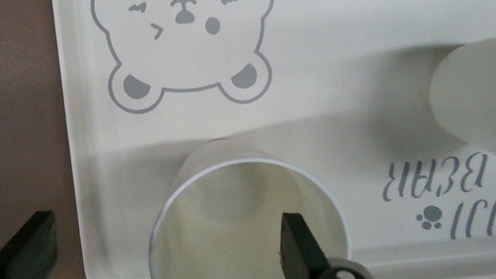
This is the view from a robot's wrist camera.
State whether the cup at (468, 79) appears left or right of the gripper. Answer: Right
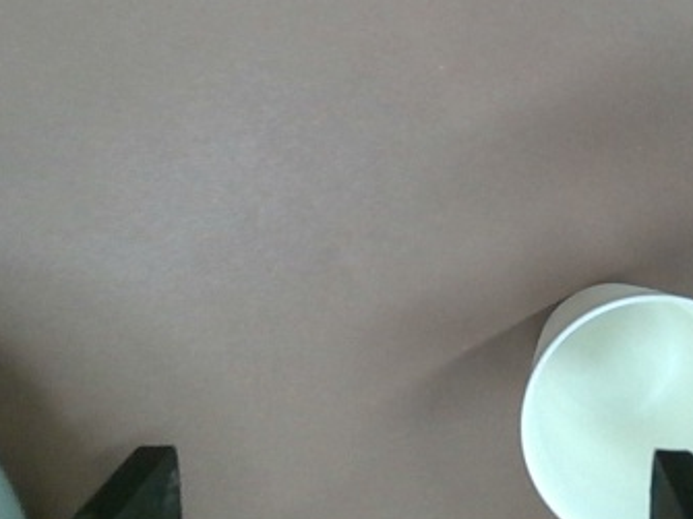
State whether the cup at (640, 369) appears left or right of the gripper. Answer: Right
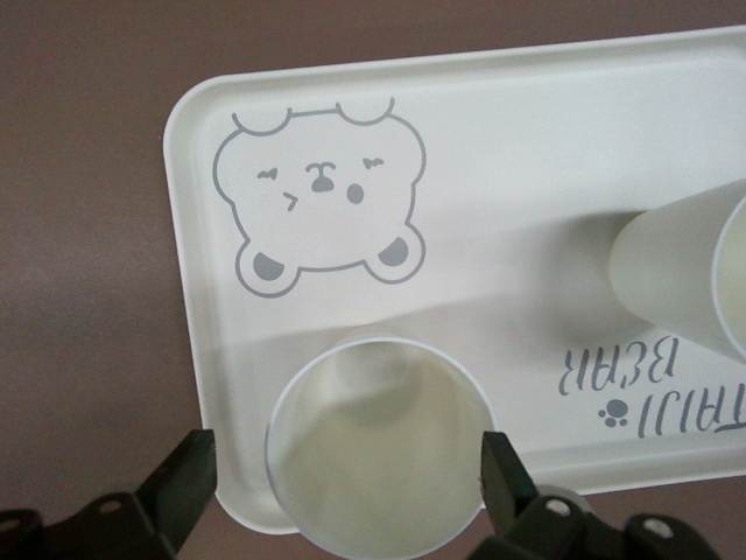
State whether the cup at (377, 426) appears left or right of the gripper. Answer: Right
